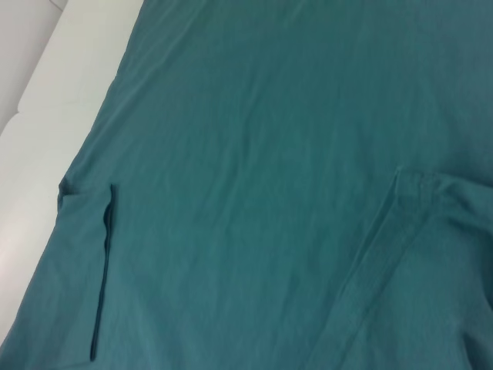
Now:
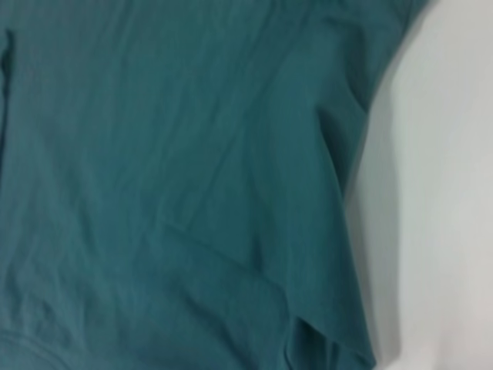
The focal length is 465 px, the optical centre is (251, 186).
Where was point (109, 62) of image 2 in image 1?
[214, 229]
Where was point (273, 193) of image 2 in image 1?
out of view
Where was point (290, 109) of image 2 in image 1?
[419, 314]
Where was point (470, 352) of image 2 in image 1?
out of view
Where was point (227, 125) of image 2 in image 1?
[344, 318]
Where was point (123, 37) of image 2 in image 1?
[228, 206]
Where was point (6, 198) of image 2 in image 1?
[103, 360]
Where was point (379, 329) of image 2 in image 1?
out of view
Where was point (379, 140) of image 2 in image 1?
out of view
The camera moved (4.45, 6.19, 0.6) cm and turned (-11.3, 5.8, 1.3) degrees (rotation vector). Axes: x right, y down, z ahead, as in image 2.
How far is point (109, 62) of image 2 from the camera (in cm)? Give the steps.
In image 1: (214, 229)
Lens distortion: small
Without the rotation = (214, 229) rotated by (11.3, -5.8, -1.3) degrees = (166, 138)
Shift in y = 138 - 62 = 76 px
Pixels from centre = 138 - 186 = -48 px
Depth = (focal length * move down - pixels from centre * move ahead) / shift = (465 * 6.19 - (-48) * 0.6) / 76 = (2878.35 - (-28.8)) / 76 = 2907.15 / 76 = 38.3 cm
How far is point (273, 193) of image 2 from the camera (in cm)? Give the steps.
In image 1: out of view, so can't triangulate
Estimated depth ≈ 26.9 cm
